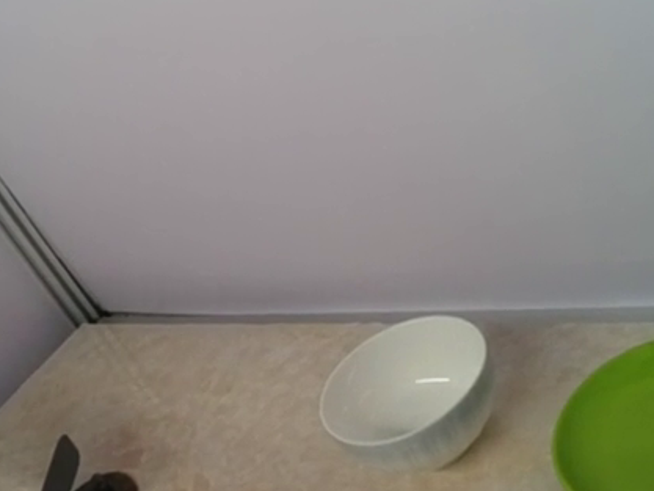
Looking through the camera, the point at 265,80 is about six hundred forty-six millimetres away.
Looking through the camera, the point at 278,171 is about seven hundred nine millimetres away.
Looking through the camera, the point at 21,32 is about seven hundred seventy-six millimetres away.
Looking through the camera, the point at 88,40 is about seven hundred twenty-eight millimetres away.
